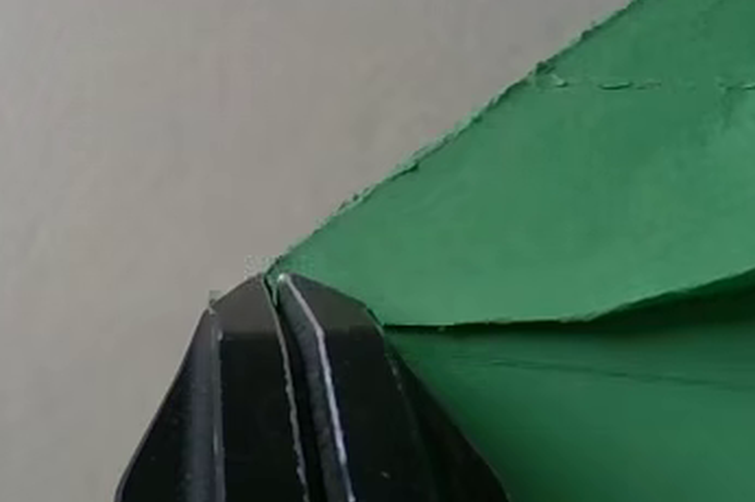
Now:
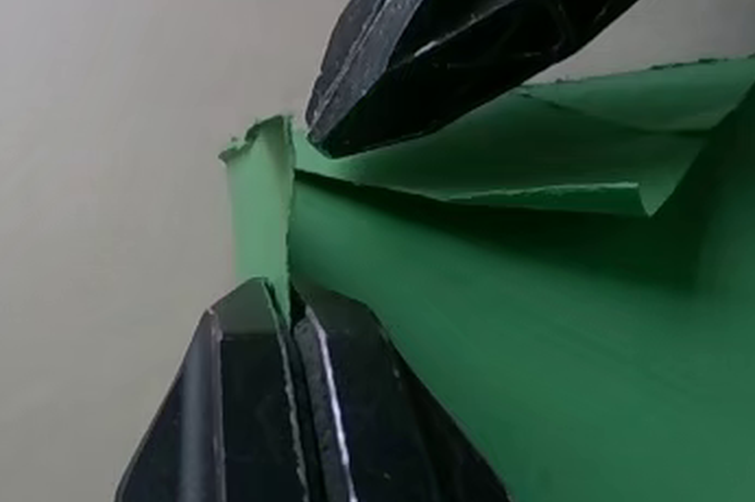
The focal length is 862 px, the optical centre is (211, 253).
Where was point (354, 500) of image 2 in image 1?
on the gripper
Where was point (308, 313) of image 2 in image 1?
on the gripper
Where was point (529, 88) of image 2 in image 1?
moved
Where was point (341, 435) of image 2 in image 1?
on the gripper
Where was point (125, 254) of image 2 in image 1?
hidden
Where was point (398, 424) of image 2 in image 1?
on the gripper
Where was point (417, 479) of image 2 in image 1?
on the gripper
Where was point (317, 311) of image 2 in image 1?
on the gripper
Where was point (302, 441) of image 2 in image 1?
on the gripper
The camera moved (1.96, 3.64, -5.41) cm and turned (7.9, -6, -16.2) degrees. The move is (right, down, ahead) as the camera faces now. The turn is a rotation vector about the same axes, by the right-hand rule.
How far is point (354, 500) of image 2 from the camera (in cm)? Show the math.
Match in image 1: it moves with the camera, so can't triangulate
Depth by eye ≈ 6.2 cm
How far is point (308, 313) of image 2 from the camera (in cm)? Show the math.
Match in image 1: it moves with the camera, so can't triangulate
Depth by eye ≈ 8.2 cm
